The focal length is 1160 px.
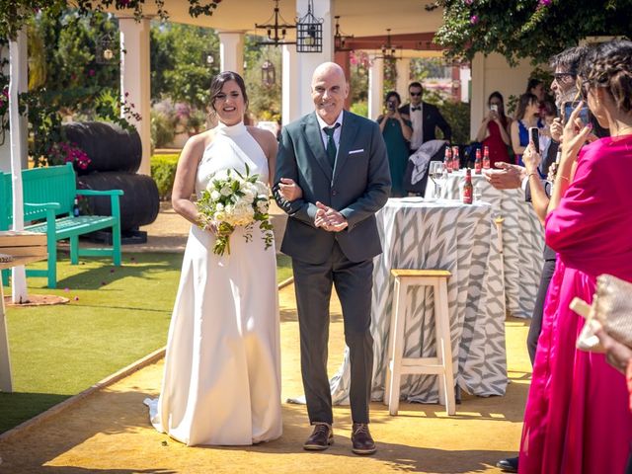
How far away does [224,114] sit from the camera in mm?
6285

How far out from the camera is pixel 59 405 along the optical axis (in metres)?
6.76

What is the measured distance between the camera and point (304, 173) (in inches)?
237

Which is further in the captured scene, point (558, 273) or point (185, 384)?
point (185, 384)

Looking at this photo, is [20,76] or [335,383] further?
[20,76]

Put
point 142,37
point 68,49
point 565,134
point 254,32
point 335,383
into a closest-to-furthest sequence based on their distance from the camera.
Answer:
point 565,134
point 335,383
point 142,37
point 254,32
point 68,49

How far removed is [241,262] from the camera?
6.17m

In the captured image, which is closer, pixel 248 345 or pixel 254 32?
pixel 248 345

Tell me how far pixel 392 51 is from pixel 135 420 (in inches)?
817

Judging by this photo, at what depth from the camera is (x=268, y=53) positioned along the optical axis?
45.9 metres

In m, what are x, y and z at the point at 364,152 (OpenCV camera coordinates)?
(0.25, -0.43, 5.99)

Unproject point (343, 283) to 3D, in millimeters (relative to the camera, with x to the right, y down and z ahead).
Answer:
(140, 242, 6004)

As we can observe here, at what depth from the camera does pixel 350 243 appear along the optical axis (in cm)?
592

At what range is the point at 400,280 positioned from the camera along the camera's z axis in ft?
22.4

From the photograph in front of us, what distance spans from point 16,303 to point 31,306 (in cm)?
14

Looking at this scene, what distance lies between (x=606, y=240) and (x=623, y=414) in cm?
66

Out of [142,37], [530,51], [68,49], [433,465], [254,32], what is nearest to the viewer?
[433,465]

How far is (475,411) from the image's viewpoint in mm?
6930

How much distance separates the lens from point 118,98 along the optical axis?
15047 millimetres

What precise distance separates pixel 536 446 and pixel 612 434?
0.35 metres

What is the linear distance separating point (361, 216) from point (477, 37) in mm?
8110

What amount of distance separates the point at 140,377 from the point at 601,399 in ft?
13.1

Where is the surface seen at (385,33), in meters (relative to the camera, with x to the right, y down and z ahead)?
(1.67, -4.90, 27.97)
